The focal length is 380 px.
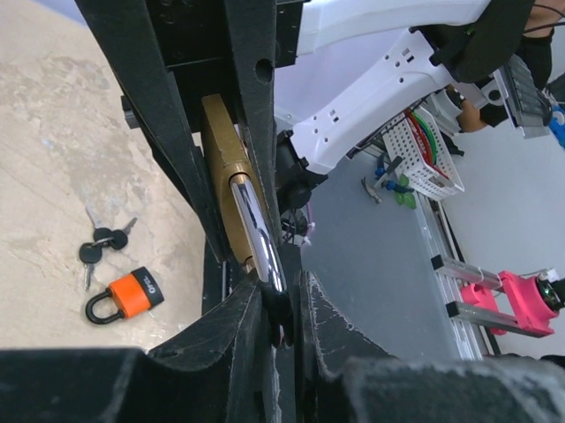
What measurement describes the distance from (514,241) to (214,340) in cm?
273.1

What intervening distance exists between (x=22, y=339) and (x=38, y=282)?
0.182ft

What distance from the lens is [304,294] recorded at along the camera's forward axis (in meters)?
0.11

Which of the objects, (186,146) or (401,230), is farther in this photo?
(401,230)

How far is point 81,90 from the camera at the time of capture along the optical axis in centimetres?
53.6

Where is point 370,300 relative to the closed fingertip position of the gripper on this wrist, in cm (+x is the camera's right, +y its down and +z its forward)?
(15.2, 13.0, 50.3)

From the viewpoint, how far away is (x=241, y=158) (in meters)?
0.14

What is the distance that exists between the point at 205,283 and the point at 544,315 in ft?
2.80

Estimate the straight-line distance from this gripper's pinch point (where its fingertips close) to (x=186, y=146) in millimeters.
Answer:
67

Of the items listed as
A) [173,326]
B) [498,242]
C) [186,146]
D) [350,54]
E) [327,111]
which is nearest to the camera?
[186,146]

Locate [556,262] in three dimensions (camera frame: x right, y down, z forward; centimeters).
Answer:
(161.6, 29.9, 213.8)

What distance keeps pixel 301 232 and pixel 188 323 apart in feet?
0.81

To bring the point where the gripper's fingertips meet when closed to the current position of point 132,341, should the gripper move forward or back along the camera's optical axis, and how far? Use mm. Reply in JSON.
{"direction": "forward", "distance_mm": 256}

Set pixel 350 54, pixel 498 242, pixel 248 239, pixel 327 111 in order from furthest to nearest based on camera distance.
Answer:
pixel 498 242, pixel 350 54, pixel 327 111, pixel 248 239

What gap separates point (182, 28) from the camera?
15.7cm

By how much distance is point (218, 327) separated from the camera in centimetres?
8.8

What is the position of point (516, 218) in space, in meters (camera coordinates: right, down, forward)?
(1.523, 0.043, 2.389)

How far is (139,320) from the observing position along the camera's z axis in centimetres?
41.9

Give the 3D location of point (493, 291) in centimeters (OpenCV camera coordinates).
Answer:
(55.5, 21.0, 96.8)

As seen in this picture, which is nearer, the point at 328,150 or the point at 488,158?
the point at 328,150

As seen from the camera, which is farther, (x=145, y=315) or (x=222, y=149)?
(x=145, y=315)

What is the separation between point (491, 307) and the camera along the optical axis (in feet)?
2.91

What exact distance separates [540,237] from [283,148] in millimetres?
2365

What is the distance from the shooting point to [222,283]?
507 millimetres

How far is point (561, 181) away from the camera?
2248mm

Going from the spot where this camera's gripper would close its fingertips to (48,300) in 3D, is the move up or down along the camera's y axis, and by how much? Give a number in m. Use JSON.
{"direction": "down", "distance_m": 0.062}

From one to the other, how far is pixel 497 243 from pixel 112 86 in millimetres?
2533
